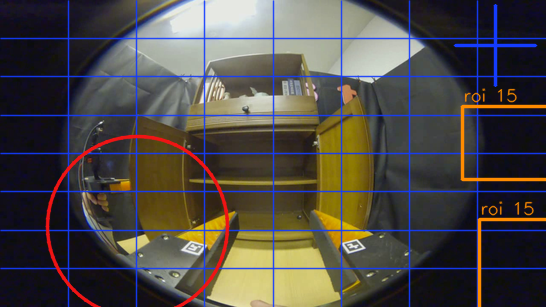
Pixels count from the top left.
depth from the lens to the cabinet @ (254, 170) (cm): 82
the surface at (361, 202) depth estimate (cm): 22
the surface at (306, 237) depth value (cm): 48
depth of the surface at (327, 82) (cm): 94
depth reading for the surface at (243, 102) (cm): 50
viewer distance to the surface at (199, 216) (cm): 53
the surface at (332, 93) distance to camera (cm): 92
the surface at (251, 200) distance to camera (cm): 83
